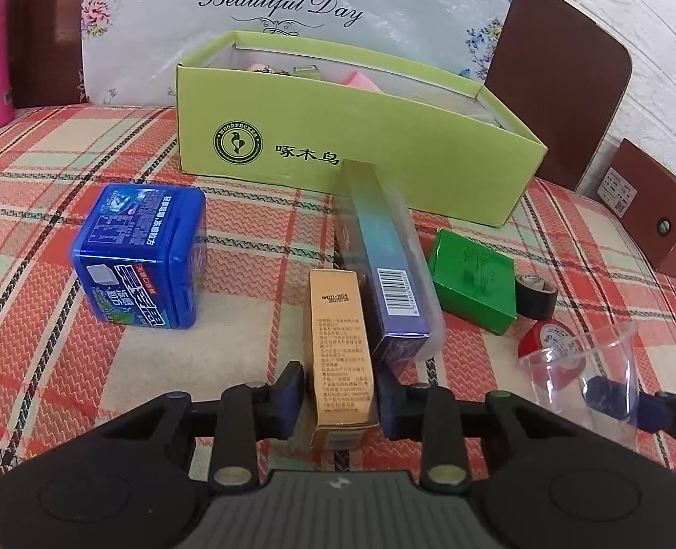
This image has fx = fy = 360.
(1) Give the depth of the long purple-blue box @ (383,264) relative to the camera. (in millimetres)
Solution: 178
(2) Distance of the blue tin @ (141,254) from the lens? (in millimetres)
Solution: 134
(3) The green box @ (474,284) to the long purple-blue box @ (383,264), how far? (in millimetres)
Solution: 75
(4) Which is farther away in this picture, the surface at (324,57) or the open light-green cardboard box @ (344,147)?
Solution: surface at (324,57)
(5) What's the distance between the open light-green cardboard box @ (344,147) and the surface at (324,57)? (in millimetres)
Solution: 160
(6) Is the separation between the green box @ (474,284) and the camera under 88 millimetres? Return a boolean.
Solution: false
